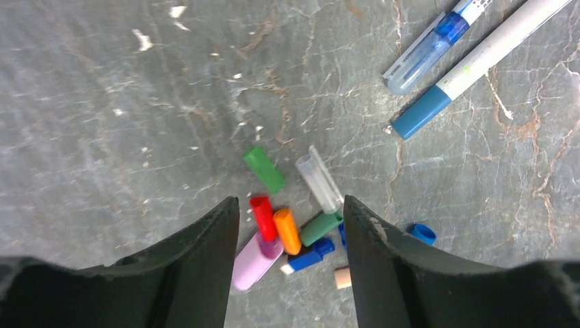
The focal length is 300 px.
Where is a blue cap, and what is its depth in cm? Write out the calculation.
Position in the image: (433, 100)
Edges: (413, 104), (428, 121)
Span in the image = sqrt((428 - 413)^2 + (121 - 104)^2) = 23 px
Actual span ≈ 1.2 cm
Depth = focal length * actual span / span in the image = 300 * 1.2 / 23 = 15.7 cm
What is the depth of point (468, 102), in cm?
15.9
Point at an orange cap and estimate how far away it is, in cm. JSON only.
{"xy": [284, 223], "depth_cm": 19.2}
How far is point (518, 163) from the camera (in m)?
0.17
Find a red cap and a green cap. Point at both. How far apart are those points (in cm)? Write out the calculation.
Red cap: at (260, 205), depth ≈ 19.0 cm
Green cap: at (260, 165), depth ≈ 17.6 cm
Offset in the image plane ≈ 2.6 cm
Depth offset = 19.0 - 17.6 = 1.4 cm
Total distance = sqrt(offset in the image plane^2 + depth offset^2) = sqrt(2.6^2 + 1.4^2) = 3.0 cm
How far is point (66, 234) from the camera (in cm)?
22.3
